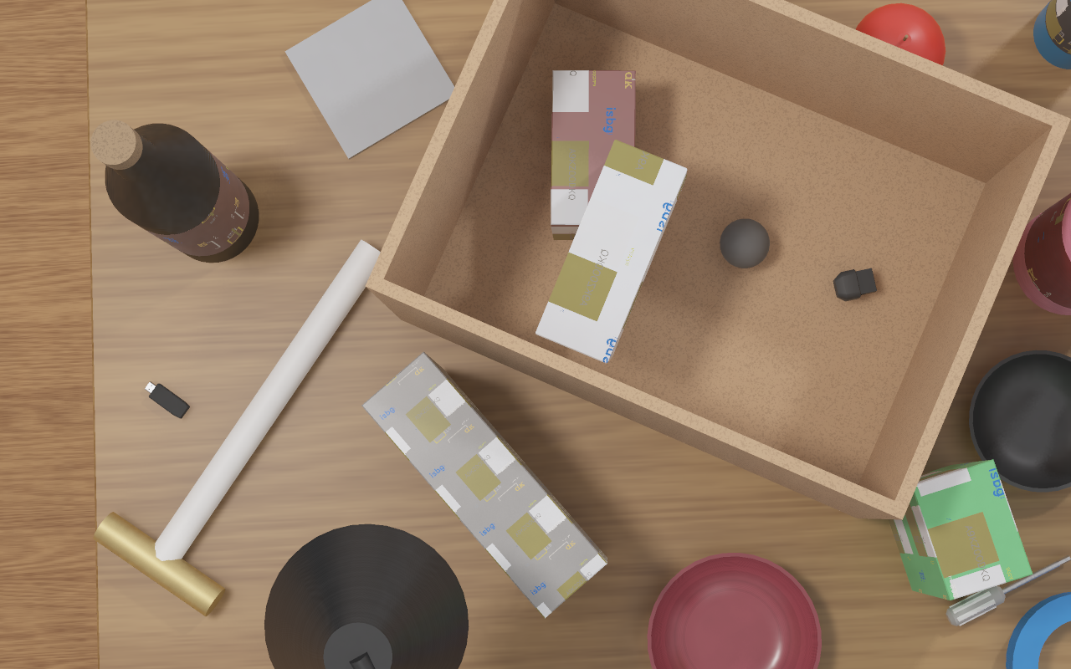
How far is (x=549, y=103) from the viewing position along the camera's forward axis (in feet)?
4.814

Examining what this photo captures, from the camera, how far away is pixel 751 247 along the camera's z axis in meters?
1.411

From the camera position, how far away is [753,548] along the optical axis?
1.429 m

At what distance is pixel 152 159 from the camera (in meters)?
1.215

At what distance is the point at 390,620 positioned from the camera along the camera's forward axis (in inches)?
41.35

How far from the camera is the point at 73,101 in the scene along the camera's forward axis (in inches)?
88.26

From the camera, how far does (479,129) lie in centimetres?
137.2

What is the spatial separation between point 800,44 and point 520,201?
0.280 meters

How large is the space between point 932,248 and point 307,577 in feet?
2.023

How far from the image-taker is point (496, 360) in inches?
56.76

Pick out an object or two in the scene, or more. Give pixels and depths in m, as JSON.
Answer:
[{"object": "tile", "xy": [371, 74], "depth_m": 1.473}, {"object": "ball", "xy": [745, 243], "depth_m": 1.410}]

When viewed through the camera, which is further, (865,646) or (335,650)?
(865,646)

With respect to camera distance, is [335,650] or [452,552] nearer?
[335,650]

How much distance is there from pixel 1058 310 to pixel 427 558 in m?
0.593

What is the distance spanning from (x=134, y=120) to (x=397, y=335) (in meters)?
0.285

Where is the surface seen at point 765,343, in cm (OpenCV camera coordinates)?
(18.5, 0.7, 144.1)

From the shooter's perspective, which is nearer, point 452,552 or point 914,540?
point 914,540

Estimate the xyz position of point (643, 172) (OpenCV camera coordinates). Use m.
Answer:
(0.077, -0.116, 1.280)
